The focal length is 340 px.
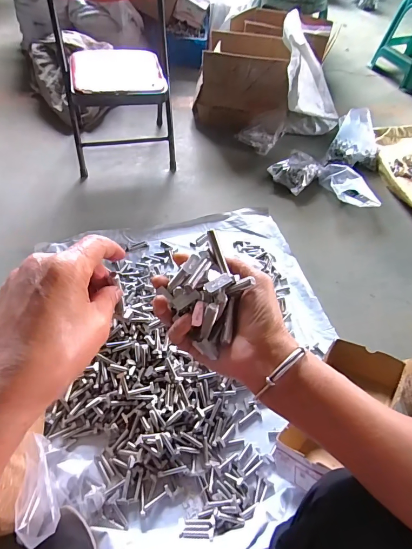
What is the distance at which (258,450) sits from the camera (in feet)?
2.262

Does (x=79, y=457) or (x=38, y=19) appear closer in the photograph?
(x=79, y=457)

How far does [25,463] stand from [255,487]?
0.407 meters

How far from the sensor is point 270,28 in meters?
1.349

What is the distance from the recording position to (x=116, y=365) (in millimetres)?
714

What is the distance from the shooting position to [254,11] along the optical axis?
5.041 ft

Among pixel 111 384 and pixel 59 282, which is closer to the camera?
pixel 59 282

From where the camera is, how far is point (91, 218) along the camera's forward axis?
1051 mm

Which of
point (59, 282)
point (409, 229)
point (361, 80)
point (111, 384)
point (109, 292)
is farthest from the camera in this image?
point (361, 80)

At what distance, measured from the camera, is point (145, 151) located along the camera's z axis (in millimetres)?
1265

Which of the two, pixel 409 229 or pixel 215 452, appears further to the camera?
pixel 409 229

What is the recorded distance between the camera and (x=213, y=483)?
0.643 meters

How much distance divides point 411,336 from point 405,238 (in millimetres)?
332

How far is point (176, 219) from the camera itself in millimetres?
1066

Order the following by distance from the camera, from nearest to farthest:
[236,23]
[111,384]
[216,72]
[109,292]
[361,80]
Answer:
[109,292], [111,384], [216,72], [236,23], [361,80]

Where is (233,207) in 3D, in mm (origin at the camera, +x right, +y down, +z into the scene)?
(89, -218, 1111)

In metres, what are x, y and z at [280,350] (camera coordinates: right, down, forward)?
(0.060, 0.061, 0.273)

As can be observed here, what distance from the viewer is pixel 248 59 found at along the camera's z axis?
118.4cm

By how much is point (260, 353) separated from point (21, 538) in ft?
1.641

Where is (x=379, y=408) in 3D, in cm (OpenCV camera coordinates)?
(12.6, 9.7, 24.9)

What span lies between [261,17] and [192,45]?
1.124ft

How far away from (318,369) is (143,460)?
0.503 m

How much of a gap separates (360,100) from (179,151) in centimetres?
102.5
